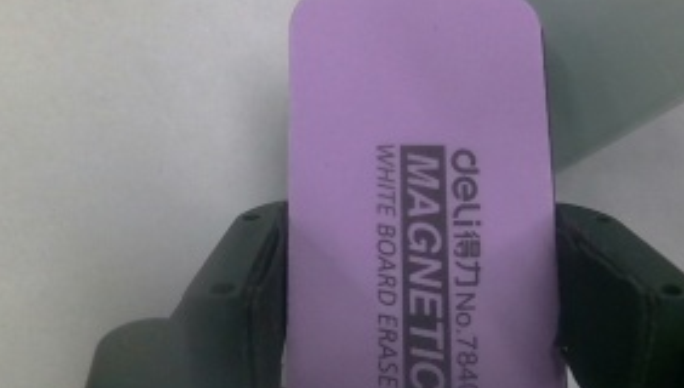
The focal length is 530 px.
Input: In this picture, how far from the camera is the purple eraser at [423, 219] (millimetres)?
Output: 81
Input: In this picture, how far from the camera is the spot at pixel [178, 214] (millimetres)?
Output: 133
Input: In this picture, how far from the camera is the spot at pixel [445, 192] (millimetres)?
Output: 82
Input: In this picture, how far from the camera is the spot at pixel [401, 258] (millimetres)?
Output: 81
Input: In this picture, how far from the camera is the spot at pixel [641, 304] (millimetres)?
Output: 63
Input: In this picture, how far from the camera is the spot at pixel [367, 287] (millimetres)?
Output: 80
